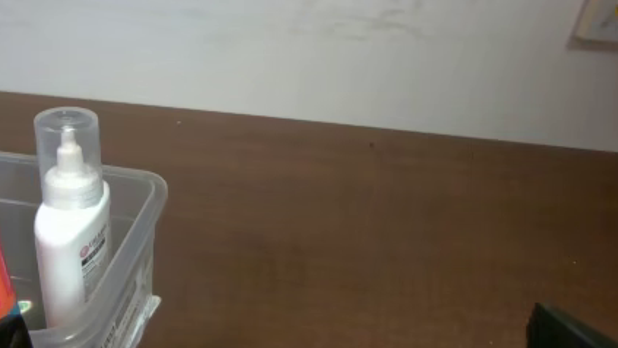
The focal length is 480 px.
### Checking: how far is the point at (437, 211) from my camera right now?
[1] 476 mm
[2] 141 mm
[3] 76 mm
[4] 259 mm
[1]

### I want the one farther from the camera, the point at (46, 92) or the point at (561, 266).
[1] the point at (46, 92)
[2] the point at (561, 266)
[1]

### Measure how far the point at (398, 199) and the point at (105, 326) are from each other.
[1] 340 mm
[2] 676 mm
[1]

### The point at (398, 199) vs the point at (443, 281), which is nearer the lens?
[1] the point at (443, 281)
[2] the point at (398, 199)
[1]

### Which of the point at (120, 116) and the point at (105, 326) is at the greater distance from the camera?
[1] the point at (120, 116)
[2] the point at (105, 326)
[1]

